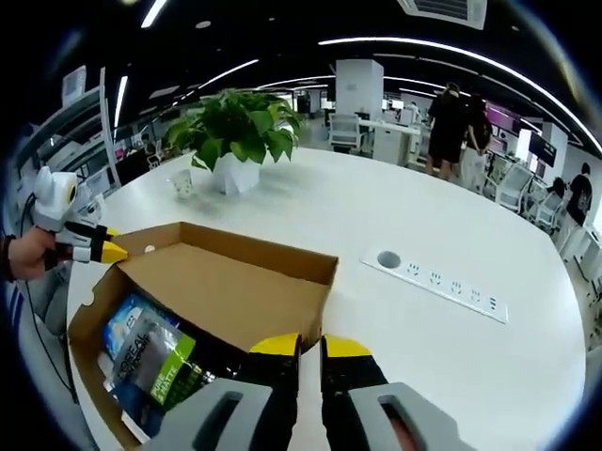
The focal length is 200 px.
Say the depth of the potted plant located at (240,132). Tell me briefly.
Depth: 396 millimetres.

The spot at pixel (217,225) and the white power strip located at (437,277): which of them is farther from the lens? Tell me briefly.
the spot at pixel (217,225)

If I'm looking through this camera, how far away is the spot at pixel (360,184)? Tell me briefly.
Depth: 565 millimetres.

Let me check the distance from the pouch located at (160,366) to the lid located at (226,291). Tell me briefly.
Looks like 114 millimetres.

